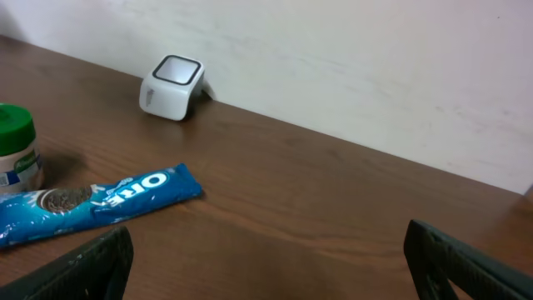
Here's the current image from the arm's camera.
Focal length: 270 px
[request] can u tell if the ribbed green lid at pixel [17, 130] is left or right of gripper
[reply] Left.
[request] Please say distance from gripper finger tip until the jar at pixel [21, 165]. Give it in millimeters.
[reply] 284 mm.
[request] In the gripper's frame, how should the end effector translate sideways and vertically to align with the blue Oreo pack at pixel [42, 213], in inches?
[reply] 8.0 in left, then 3.3 in down.
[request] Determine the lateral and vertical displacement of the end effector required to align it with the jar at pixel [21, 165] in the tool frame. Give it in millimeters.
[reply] 234 mm left, then 50 mm down.
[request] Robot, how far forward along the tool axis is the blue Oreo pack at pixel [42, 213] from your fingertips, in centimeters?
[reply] 12.3 cm.
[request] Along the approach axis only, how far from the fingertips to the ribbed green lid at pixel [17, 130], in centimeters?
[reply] 15.6 cm.
